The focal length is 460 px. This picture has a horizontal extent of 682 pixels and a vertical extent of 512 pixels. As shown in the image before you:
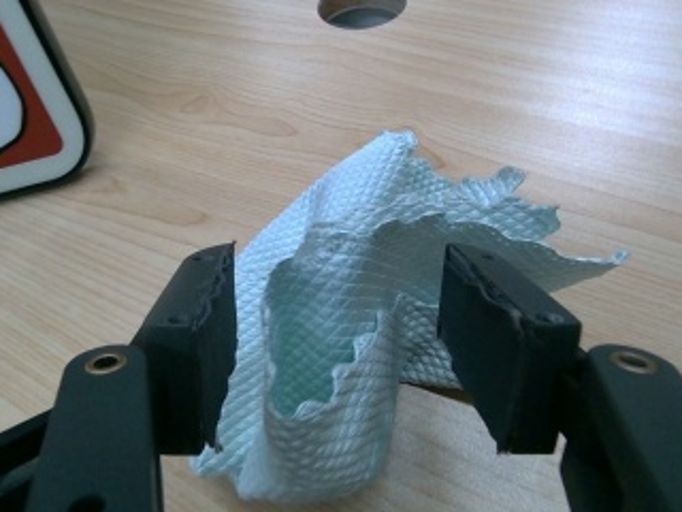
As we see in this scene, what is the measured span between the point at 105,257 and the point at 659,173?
0.712ft

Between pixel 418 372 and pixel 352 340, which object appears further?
pixel 418 372

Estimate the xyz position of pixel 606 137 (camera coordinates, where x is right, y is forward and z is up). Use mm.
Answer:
(106, 196, 48)

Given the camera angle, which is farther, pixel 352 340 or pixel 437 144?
pixel 437 144

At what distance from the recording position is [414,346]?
0.128m

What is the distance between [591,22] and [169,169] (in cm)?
21.5

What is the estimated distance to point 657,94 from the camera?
20.6 centimetres

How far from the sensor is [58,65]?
0.174 meters

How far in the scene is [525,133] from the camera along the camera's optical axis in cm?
20.0

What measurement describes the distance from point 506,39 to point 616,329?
152 mm

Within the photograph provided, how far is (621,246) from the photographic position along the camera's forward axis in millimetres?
168

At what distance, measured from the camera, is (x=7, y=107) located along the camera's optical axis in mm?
177

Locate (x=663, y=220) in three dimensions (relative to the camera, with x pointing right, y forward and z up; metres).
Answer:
(0.113, 0.172, 0.012)

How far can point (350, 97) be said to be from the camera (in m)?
0.220

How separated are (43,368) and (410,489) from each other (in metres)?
0.130

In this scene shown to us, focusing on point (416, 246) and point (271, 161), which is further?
point (271, 161)

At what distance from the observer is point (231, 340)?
9.2 cm
